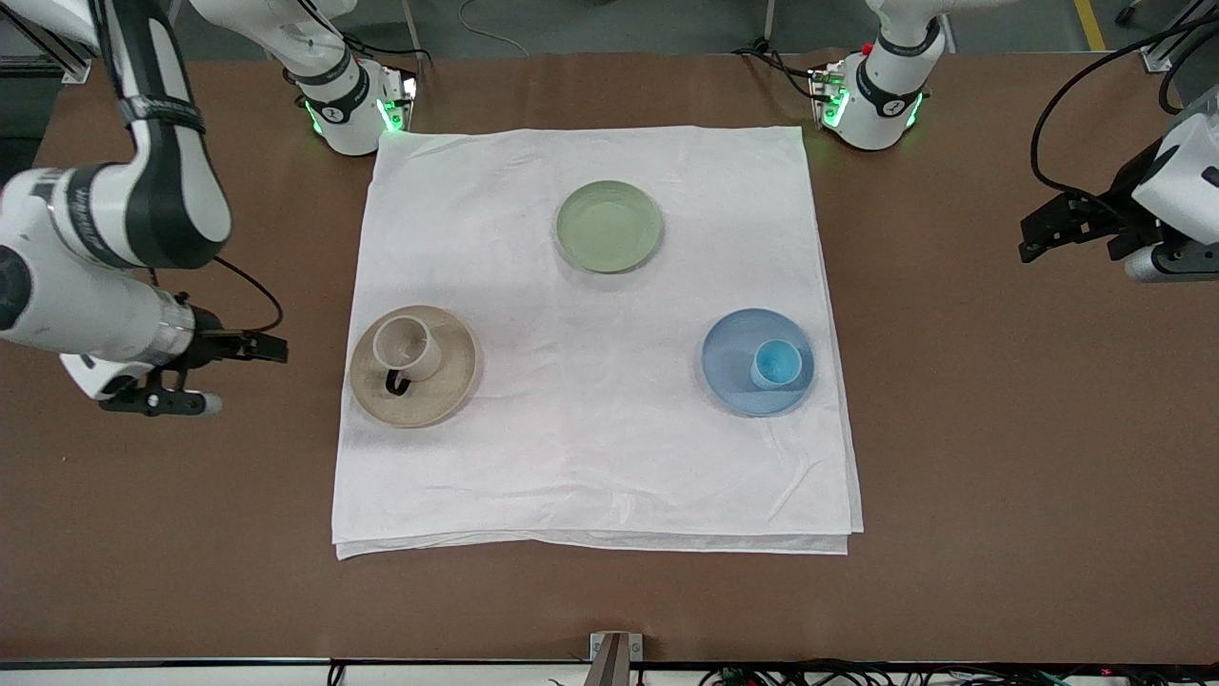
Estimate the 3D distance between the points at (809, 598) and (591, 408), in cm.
46.0
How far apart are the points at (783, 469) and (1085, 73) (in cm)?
110.8
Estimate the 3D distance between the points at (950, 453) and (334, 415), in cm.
106.1
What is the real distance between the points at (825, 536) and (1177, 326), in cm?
76.9
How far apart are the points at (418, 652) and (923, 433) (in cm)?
89.6
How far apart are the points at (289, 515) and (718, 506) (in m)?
0.71
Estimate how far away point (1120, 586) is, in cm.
97.3
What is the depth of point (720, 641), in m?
0.96
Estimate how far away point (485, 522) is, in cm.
100.9
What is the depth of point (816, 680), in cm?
95.0
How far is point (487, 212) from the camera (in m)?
1.23
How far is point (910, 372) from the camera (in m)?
1.11
